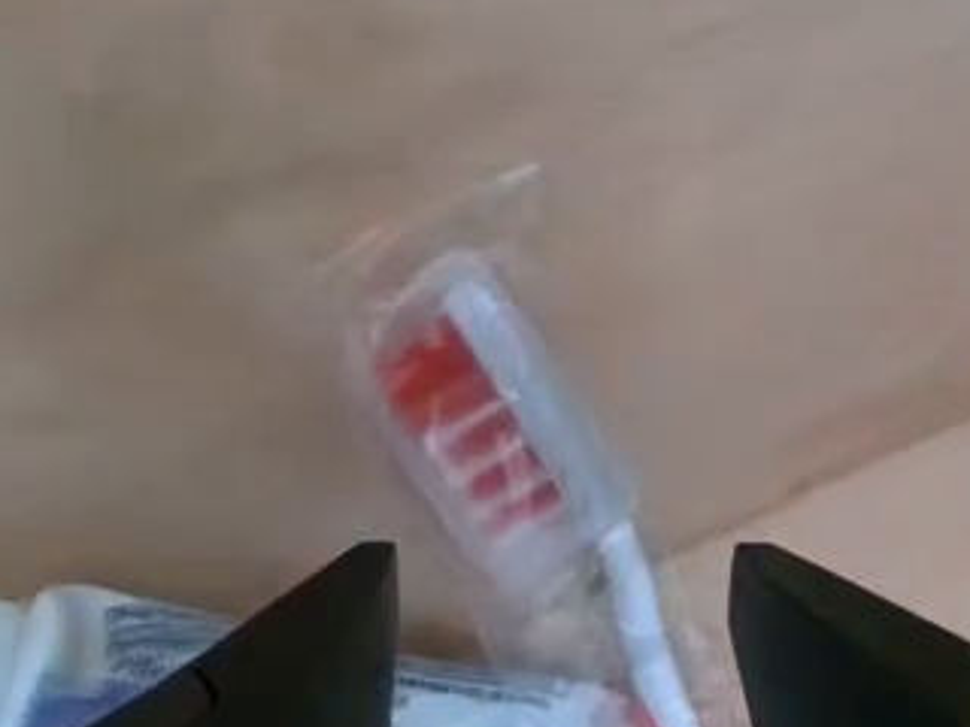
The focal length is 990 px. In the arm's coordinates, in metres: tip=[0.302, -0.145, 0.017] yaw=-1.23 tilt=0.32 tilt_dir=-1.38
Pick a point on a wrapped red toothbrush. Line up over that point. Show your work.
Wrapped red toothbrush: at (519, 525)
Going straight down, the gripper lands at: (526, 535)
Offset right in the picture ~ -0.001 m
Offset up in the picture ~ 0.001 m
Picture right, in the arm's axes = (cos(yaw), sin(yaw)) = (cos(-1.23), sin(-1.23)) = (0.334, -0.942)
Picture up, in the arm's axes = (-sin(yaw), cos(yaw)) = (0.942, 0.334)
Move = offset right * picture right + offset up * picture up = -0.001 * (0.334, -0.942) + 0.001 * (0.942, 0.334) = (0.001, 0.001) m
New position = tip + move = (0.302, -0.145) + (0.001, 0.001) = (0.303, -0.144) m
Distance to move = sqrt(0.001**2 + 0.001**2) = 0.001 m
Lined up already (within 0.02 m)? 0.001 < 0.02, so yes
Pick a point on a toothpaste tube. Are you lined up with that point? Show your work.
Toothpaste tube: at (80, 664)
Going straight down, the gripper lands at: (526, 535)
Offset right in the picture ~ -0.052 m
Offset up in the picture ~ 0.000 m
Picture right, in the arm's axes = (cos(yaw), sin(yaw)) = (cos(-1.23), sin(-1.23)) = (0.334, -0.942)
Picture up, in the arm's axes = (-sin(yaw), cos(yaw)) = (0.942, 0.334)
Move = offset right * picture right + offset up * picture up = -0.052 * (0.334, -0.942) + 0.000 * (0.942, 0.334) = (-0.017, 0.049) m
New position = tip + move = (0.302, -0.145) + (-0.017, 0.049) = (0.285, -0.096) m
Distance to move = sqrt((-0.017)**2 + 0.049**2) = 0.052 m
Lined up (within 0.02 m)? 0.052 >= 0.02, so no
